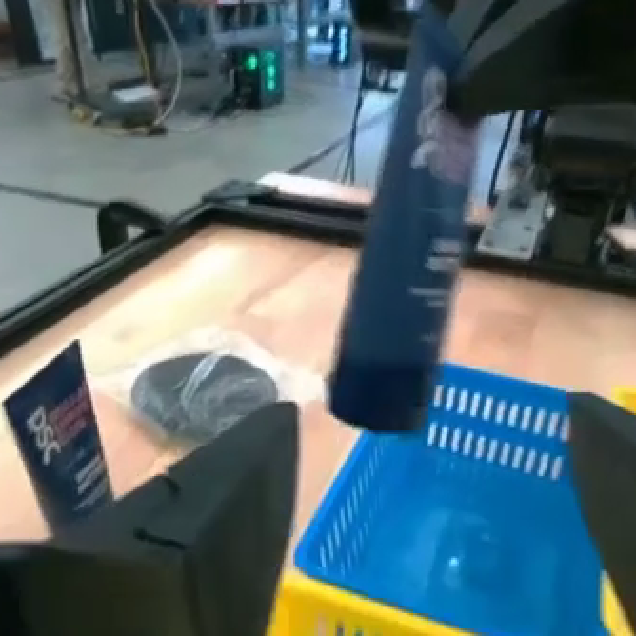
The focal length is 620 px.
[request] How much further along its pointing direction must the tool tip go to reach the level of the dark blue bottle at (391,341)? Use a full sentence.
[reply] The approach depth from the fingertips to the dark blue bottle at (391,341) is about 4.5cm.
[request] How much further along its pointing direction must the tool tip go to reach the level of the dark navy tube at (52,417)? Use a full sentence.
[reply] The approach depth from the fingertips to the dark navy tube at (52,417) is about 12.3cm.
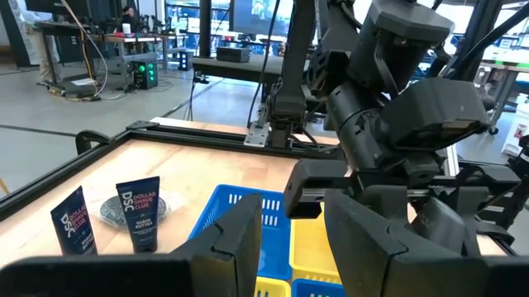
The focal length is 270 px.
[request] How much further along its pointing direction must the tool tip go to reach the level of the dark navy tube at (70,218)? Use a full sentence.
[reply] The approach depth from the fingertips to the dark navy tube at (70,218) is about 12.6cm.
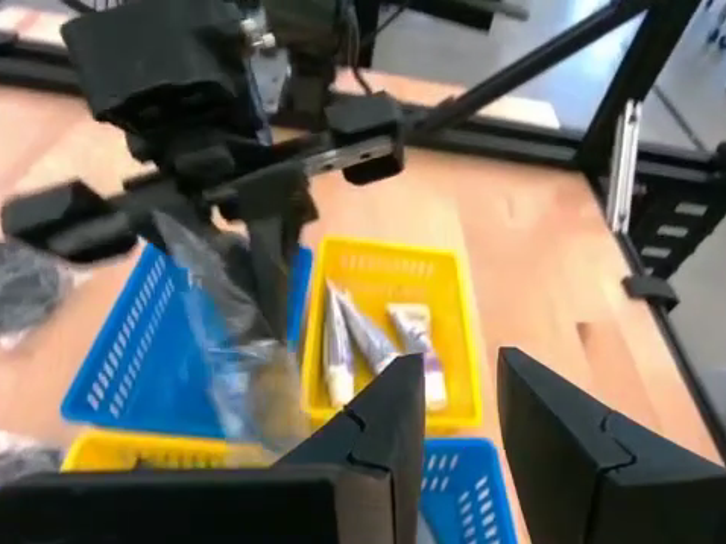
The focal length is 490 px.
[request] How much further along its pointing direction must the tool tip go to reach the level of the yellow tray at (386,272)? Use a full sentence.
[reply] The approach depth from the fingertips to the yellow tray at (386,272) is about 28.0cm.
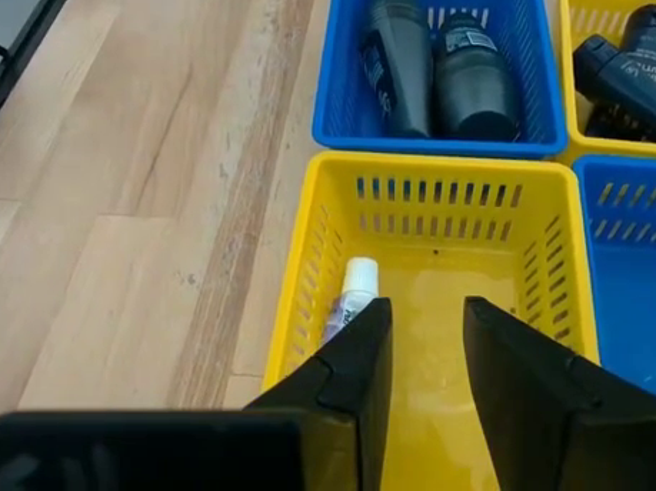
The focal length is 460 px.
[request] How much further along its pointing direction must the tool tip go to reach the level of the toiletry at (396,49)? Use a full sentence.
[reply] The approach depth from the fingertips to the toiletry at (396,49) is about 17.3cm.
